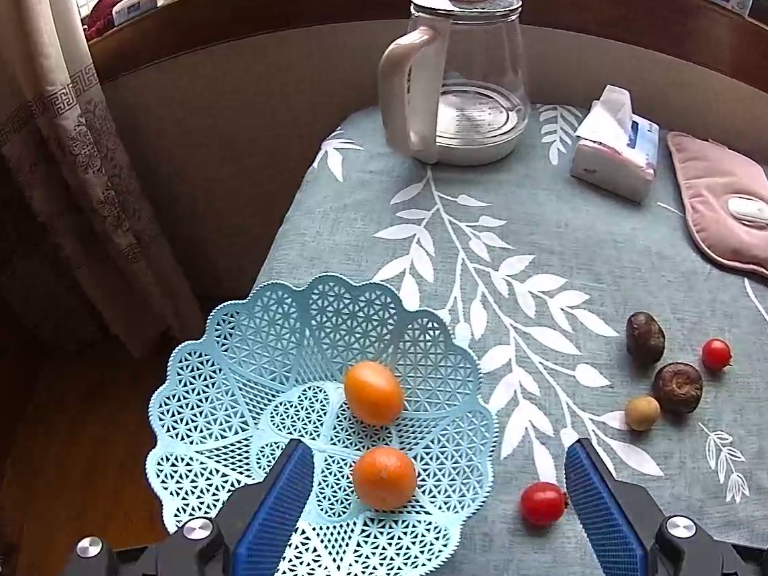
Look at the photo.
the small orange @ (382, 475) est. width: 0.04 metres
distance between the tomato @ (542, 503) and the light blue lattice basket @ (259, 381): 0.21 metres
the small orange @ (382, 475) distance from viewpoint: 0.23 metres
